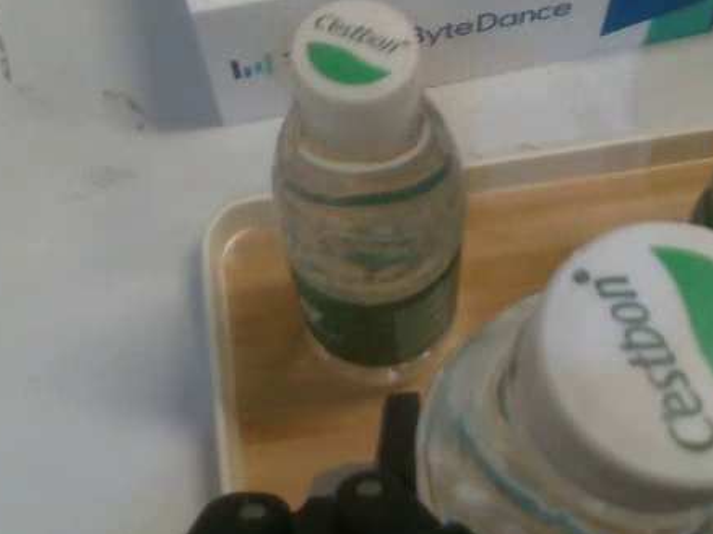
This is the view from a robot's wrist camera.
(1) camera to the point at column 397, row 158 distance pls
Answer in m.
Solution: approximately 0.253 meters
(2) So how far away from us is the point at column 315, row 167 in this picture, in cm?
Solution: approximately 25.6 centimeters
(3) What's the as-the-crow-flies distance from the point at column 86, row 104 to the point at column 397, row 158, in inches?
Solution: approximately 9.9 inches
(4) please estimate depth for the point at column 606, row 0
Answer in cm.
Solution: approximately 43.0 centimeters
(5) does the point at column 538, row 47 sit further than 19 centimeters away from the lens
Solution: yep
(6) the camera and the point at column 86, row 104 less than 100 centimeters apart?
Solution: yep
